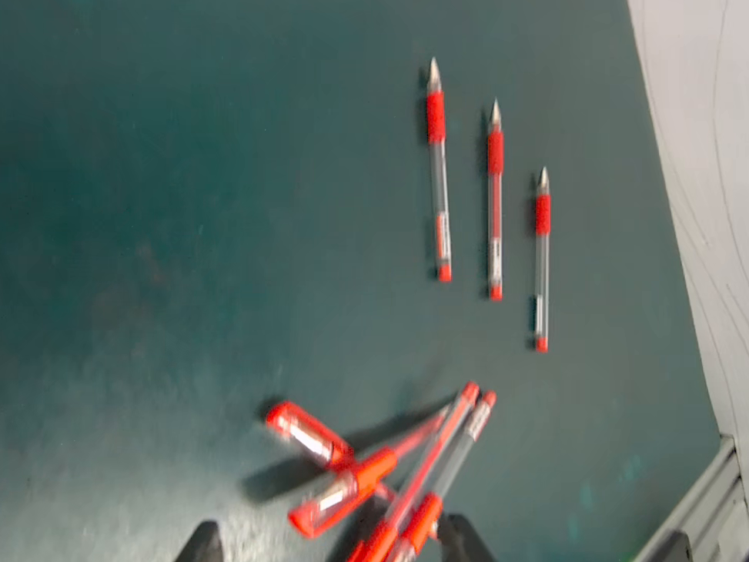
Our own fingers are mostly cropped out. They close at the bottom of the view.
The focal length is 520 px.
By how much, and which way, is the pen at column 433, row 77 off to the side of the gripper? 2.6 in right
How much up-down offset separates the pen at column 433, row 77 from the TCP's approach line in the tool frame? 1.4 in up
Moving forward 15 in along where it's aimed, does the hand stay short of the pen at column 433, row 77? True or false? false
